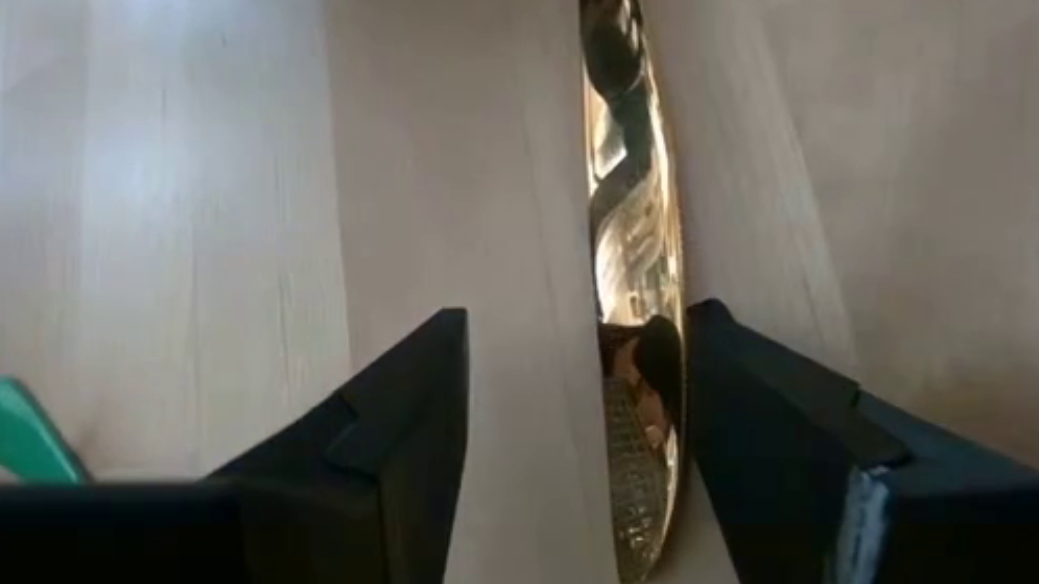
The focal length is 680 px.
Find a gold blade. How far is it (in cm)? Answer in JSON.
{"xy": [629, 140], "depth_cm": 11.2}
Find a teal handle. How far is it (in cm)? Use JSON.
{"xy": [17, 439], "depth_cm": 17.9}
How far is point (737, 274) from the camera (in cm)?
10.4
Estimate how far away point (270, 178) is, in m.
0.16
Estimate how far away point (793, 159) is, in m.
0.10
